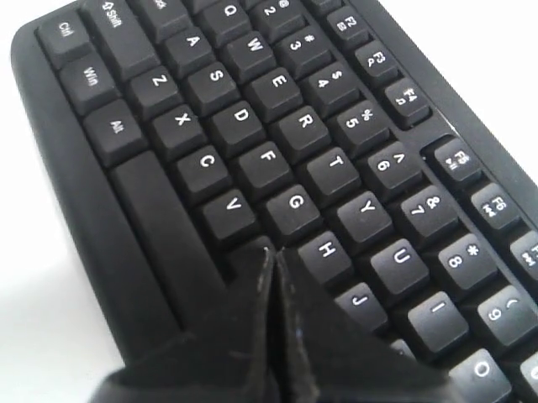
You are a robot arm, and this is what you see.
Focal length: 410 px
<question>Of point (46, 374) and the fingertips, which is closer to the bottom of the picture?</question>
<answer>point (46, 374)</answer>
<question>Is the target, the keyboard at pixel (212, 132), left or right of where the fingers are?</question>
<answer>left</answer>
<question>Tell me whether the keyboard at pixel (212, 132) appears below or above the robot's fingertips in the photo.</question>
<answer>above</answer>
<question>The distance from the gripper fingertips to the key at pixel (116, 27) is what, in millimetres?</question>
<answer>121</answer>
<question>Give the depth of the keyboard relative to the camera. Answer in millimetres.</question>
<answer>150</answer>
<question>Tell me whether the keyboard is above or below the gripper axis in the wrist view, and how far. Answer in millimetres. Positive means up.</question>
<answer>39</answer>
